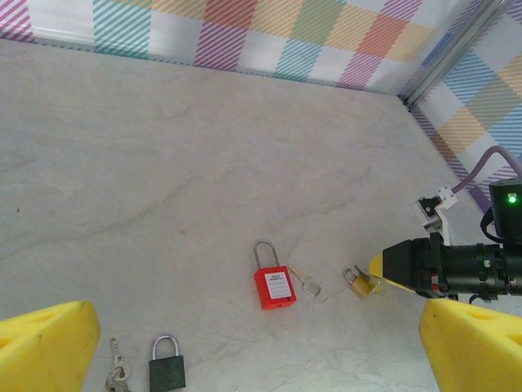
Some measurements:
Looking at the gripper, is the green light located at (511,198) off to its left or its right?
Right.
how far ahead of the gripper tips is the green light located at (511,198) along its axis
Approx. 21.7 centimetres.
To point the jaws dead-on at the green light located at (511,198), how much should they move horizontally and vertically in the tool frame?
Right 25.6 centimetres; down 6.9 centimetres.
